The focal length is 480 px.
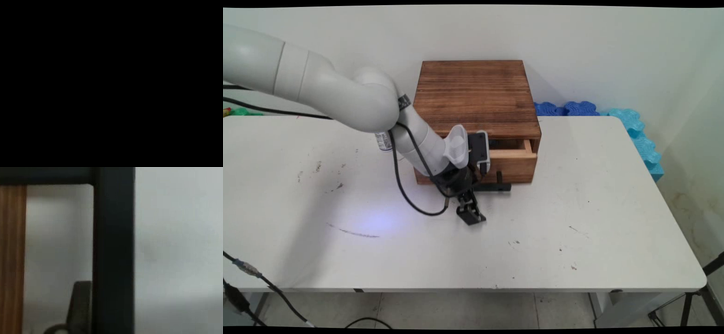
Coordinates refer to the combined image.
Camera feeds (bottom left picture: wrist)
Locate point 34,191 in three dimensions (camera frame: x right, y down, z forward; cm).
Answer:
(-3.4, -2.6, 21.3)

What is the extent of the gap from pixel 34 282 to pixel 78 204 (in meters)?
0.04

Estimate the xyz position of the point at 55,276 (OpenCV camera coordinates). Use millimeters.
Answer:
(-24, 11, 210)

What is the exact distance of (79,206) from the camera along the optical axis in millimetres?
212

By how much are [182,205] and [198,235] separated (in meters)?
0.01

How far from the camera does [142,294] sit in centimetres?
21.1

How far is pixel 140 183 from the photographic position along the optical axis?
0.21 meters

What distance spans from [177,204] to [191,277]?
33 millimetres

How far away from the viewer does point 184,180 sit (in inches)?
8.41

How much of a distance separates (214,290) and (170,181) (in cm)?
5.2

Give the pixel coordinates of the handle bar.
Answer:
(115, 217)

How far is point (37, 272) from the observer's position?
21.1cm

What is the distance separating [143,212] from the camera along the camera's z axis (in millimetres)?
214

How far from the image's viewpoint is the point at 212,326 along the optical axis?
0.21 m

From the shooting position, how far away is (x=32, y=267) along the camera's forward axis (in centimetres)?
21.1
